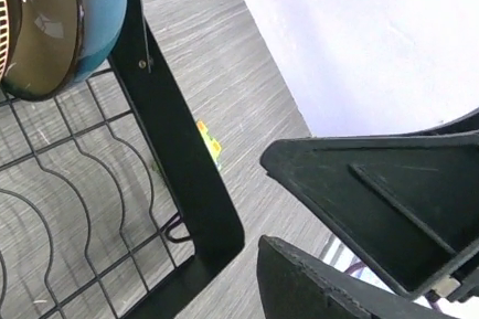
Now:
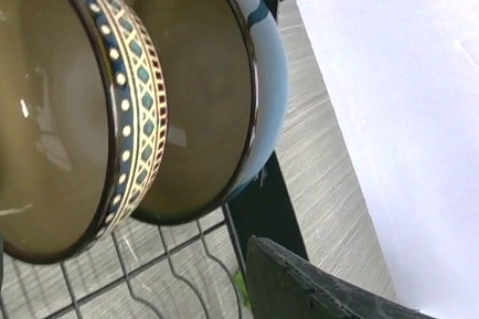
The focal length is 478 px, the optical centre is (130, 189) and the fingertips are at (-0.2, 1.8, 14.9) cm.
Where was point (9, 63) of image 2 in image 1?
out of view
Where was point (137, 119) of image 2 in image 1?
out of view
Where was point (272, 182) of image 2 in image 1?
[160, 68]
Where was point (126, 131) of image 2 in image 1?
out of view
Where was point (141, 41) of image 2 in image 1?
out of view
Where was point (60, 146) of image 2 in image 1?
out of view
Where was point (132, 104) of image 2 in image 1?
out of view
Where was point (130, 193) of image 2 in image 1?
out of view
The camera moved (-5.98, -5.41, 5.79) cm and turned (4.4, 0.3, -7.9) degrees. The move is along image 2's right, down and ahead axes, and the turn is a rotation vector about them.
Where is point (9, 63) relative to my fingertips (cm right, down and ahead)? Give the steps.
In image 1: out of view, so can't triangulate
Depth ≈ 19.4 cm
Right of the camera = (x - centre x) · depth / focal length = (9 - 130) · 19.4 / 478 = -4.9 cm
Down from the camera = (y - centre y) · depth / focal length = (63 - 189) · 19.4 / 478 = -5.1 cm
From the fingertips = (right, down, depth) - fingertips = (-4.9, -5.1, 19.4) - (-0.2, 1.8, 14.9) = (-4.7, -6.9, 4.5) cm
Would closing now pinch that exact spot? no
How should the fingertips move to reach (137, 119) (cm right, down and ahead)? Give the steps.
In image 1: out of view, so can't triangulate
Depth ≈ 14.1 cm
Right of the camera = (x - centre x) · depth / focal length = (137 - 130) · 14.1 / 478 = 0.2 cm
Down from the camera = (y - centre y) · depth / focal length = (119 - 189) · 14.1 / 478 = -2.1 cm
From the fingertips = (right, down, depth) - fingertips = (0.2, -2.1, 14.1) - (-0.2, 1.8, 14.9) = (0.4, -3.9, -0.8) cm
Would closing now pinch that exact spot? no
